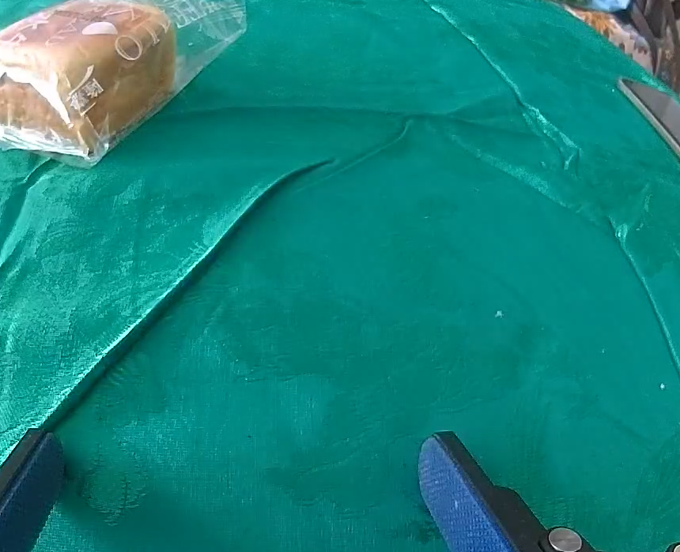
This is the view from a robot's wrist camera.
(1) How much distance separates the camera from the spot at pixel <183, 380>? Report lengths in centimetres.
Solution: 12.1 cm
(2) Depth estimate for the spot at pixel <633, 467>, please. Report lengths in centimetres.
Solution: 12.4 cm
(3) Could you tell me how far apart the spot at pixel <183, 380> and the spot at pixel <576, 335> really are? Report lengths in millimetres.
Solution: 127 mm
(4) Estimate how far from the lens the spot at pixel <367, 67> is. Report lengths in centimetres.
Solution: 25.5 cm
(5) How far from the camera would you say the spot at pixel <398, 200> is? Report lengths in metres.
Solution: 0.181 m
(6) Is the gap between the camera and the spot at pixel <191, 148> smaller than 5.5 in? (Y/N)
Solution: N
